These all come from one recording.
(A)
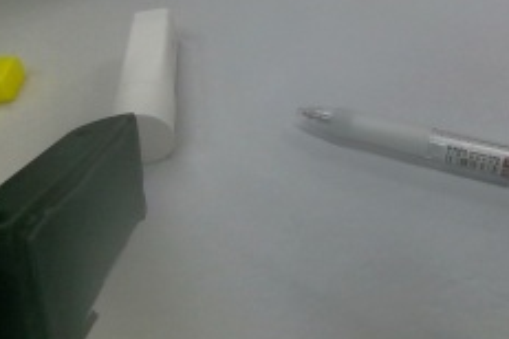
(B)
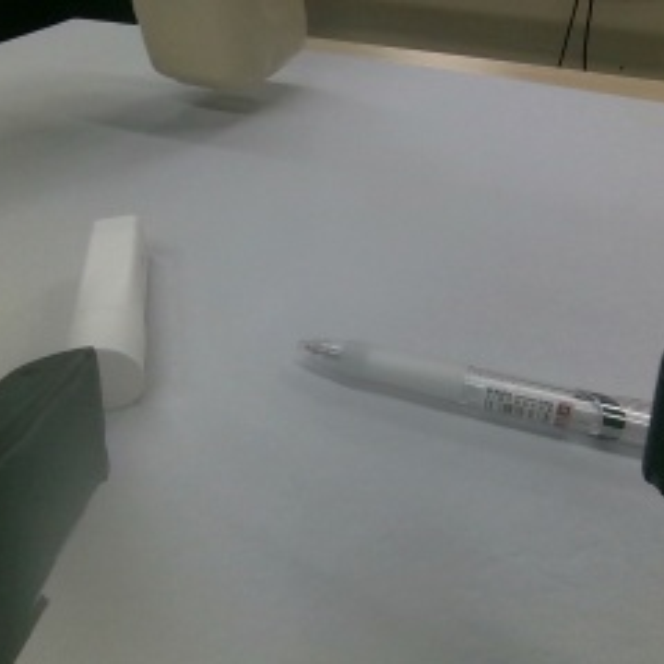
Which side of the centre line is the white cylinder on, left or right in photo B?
left
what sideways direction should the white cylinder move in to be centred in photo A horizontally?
right
